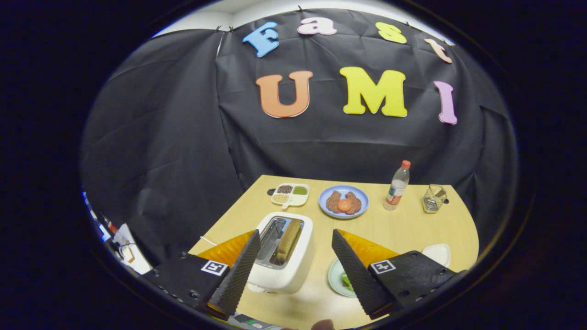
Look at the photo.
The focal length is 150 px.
From the viewpoint of this photo, the spot at pixel (391, 208) is 48.7 centimetres away.
Measured point to point, the blue plate near (344, 201) and the small pale tray near (338, 274) are 33.4 centimetres apart.
For the red cap near (406, 164) versus the small pale tray near (338, 274), closer to the camera is the small pale tray.
